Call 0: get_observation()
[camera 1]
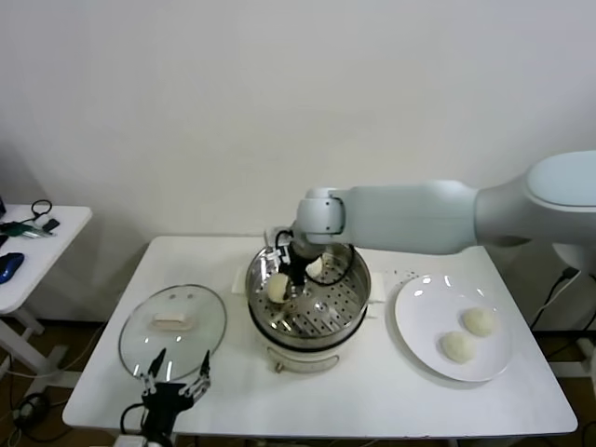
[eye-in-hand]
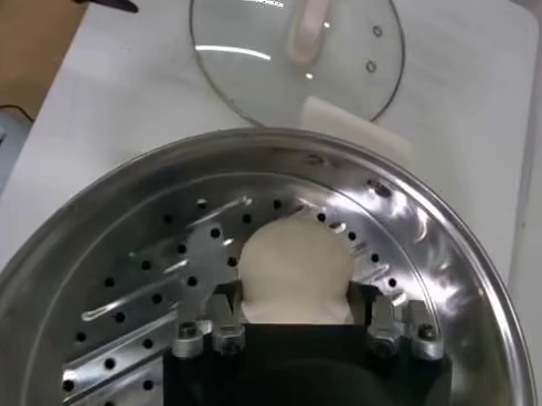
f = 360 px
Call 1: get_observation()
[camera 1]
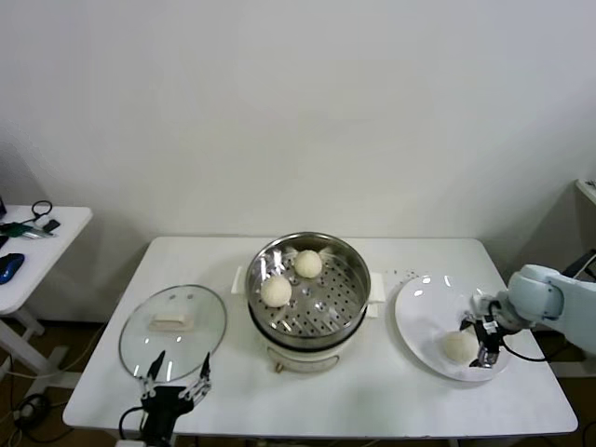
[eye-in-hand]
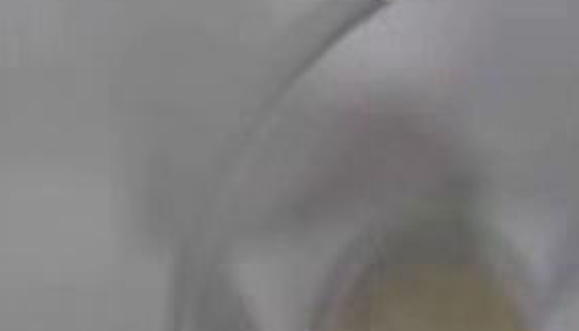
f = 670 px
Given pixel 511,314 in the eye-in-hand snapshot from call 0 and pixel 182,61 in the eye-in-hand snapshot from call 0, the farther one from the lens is pixel 182,61 in the eye-in-hand snapshot from call 0.
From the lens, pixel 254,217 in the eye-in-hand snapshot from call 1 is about 25 centimetres away.
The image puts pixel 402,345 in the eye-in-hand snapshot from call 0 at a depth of 15 centimetres.
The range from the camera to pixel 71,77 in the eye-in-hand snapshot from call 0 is 40 centimetres.
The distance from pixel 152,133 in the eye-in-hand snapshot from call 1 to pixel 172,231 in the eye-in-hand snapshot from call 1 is 4 centimetres.
